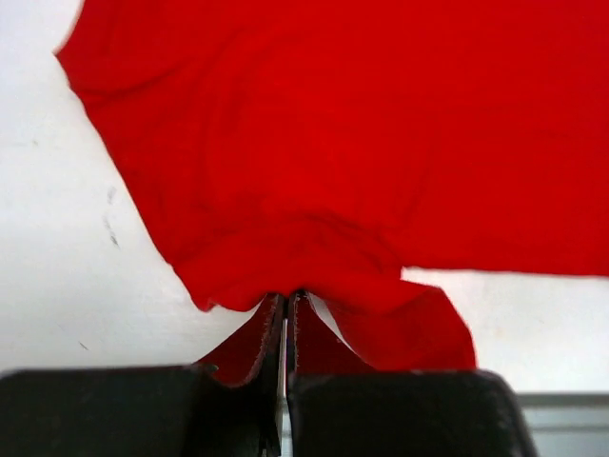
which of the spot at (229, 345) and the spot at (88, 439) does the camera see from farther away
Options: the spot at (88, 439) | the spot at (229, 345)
the spot at (229, 345)

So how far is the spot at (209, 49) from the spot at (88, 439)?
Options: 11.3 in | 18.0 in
11.3 in

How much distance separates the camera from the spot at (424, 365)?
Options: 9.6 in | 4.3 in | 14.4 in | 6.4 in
9.6 in

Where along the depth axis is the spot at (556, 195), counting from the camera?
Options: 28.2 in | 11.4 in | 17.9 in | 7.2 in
11.4 in

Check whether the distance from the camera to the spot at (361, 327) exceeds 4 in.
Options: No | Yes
Yes

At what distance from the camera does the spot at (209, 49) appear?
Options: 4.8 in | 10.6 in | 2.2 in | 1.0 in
10.6 in

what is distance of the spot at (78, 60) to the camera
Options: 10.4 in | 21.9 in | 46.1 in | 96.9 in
10.4 in

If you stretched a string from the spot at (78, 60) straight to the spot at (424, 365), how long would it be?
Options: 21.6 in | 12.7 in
12.7 in

